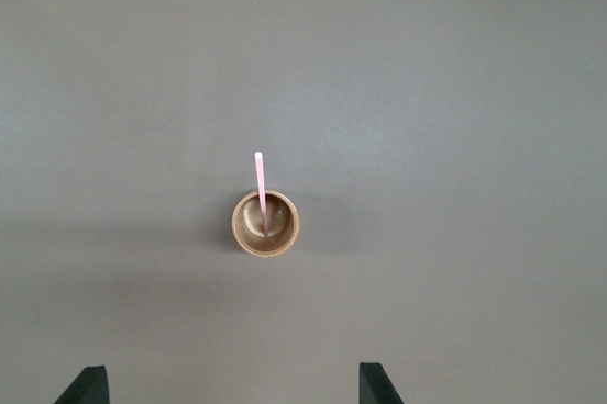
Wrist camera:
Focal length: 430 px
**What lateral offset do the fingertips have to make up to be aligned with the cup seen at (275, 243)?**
1.2 in right.

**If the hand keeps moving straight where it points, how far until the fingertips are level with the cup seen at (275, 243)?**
~15.1 in.

